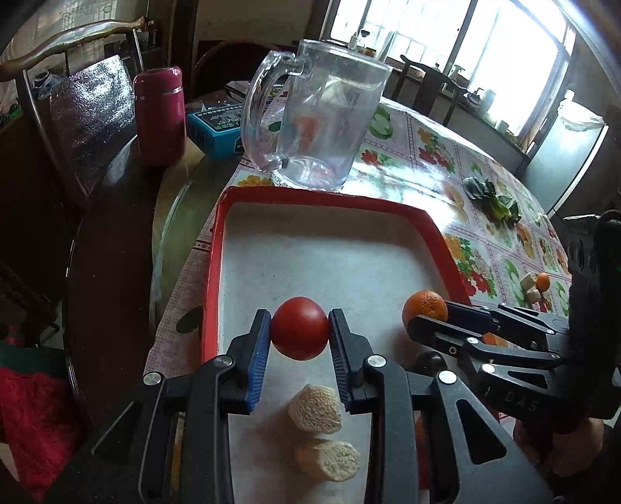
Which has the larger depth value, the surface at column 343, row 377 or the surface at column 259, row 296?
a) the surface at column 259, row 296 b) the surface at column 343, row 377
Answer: a
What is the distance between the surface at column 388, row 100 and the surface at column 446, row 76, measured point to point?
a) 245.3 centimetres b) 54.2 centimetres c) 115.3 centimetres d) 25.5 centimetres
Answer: c
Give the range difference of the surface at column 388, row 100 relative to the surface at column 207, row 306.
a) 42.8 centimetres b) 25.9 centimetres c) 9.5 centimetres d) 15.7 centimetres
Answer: b
